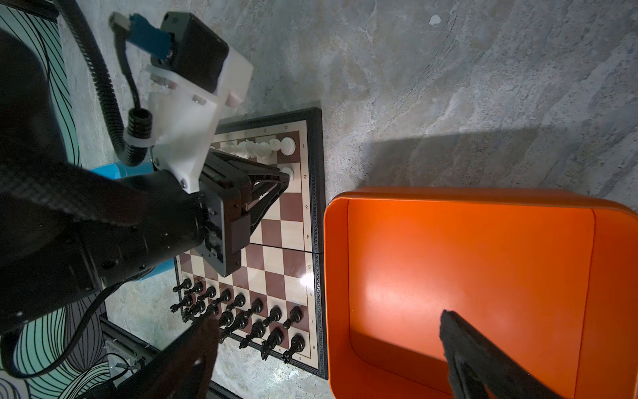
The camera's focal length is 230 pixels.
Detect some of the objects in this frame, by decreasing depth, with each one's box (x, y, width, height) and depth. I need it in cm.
1. black chess piece: [183, 300, 23, 23]; 35.1 cm
2. black chess piece: [219, 311, 15, 16]; 32.2 cm
3. black chess piece: [209, 289, 23, 26]; 32.0 cm
4. black chess piece: [219, 312, 31, 31]; 30.7 cm
5. black chess piece: [239, 322, 27, 27]; 29.3 cm
6. black chess piece: [260, 328, 24, 32]; 28.0 cm
7. black chess piece: [262, 306, 20, 21]; 27.8 cm
8. chessboard: [175, 108, 153, 271]; 27.3 cm
9. black chess piece: [282, 334, 23, 30]; 26.7 cm
10. black chess piece: [283, 306, 20, 24]; 26.3 cm
11. white chess piece: [269, 137, 27, 19]; 24.2 cm
12. orange plastic bin: [324, 188, 314, 211]; 16.8 cm

